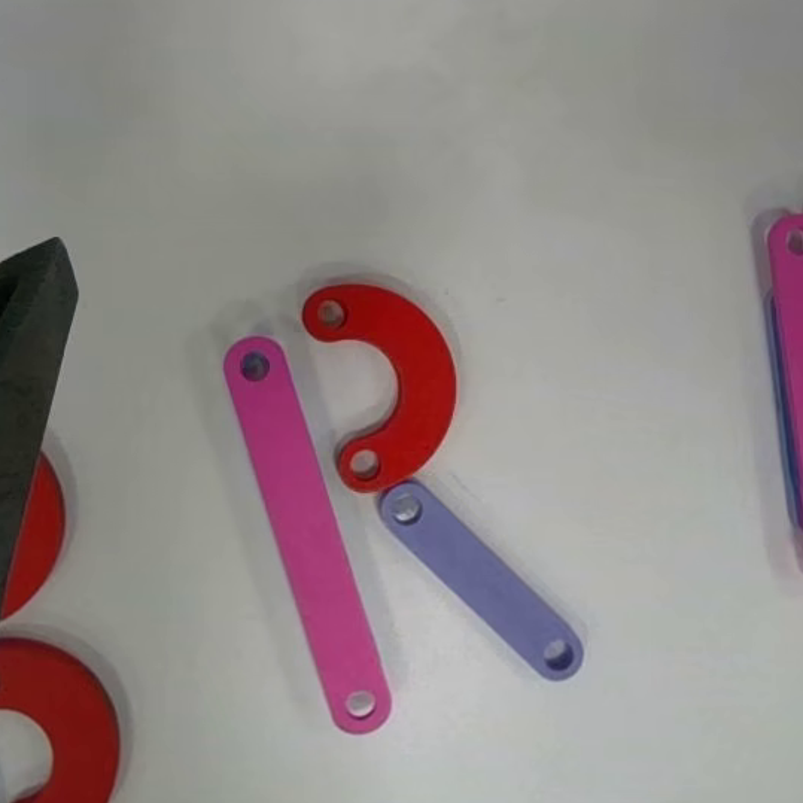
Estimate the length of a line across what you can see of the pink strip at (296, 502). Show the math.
Real size ≈ 13.2 cm
Edge pixels: (246, 338), (368, 731)
Apparent size = √((368 - 246)² + (731 - 338)²) = 412 px
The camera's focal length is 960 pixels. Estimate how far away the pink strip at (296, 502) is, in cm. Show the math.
Depth = focal length × real size / apparent size = 960 × 13.2 / 412 = 30.8 cm
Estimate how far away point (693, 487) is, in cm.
33.1
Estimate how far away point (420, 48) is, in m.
0.327
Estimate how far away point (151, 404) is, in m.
0.314
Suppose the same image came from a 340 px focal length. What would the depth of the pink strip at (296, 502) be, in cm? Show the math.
Depth = focal length × real size / apparent size = 340 × 13.2 / 412 = 10.9 cm
